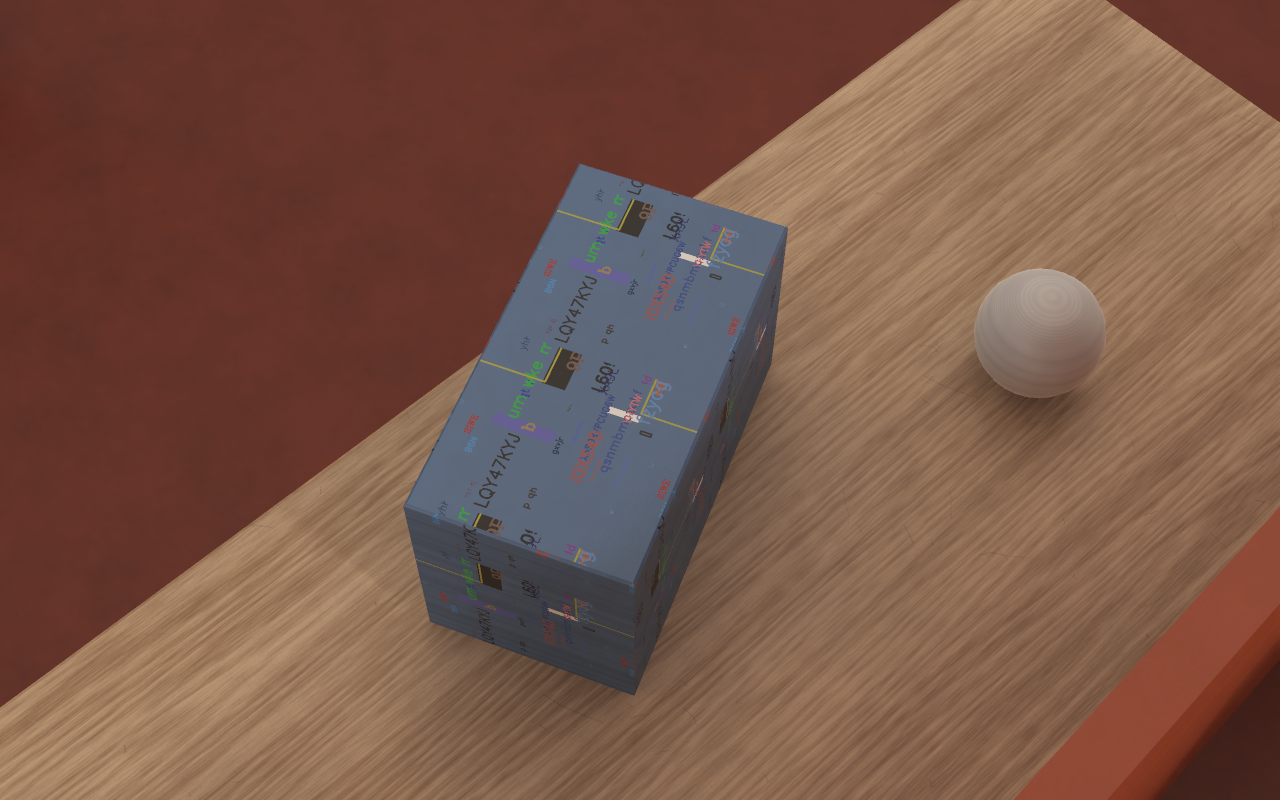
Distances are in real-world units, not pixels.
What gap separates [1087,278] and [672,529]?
0.191 m

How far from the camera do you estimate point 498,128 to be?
1.636m

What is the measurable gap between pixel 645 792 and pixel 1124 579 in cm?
15.6

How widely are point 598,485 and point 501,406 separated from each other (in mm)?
35

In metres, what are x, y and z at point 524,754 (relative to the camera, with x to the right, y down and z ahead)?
(-0.032, 0.099, 0.501)

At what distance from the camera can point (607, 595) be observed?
0.459 metres

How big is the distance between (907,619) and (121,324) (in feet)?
3.718

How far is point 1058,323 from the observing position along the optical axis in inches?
20.94

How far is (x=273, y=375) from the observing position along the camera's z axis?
149.6cm

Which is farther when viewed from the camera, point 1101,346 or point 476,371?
point 1101,346

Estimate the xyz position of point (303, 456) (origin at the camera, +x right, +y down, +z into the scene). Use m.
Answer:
(-0.274, 0.046, 1.456)

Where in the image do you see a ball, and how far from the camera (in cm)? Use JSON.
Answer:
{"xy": [1040, 333], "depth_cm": 53.2}

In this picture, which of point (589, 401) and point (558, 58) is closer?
point (589, 401)

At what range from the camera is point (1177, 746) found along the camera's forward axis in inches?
13.63

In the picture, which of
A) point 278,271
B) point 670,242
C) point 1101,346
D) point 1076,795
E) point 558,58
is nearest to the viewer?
point 1076,795

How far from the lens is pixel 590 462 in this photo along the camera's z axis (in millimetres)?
466

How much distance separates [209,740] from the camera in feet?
1.651

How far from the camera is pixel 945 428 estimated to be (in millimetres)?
557
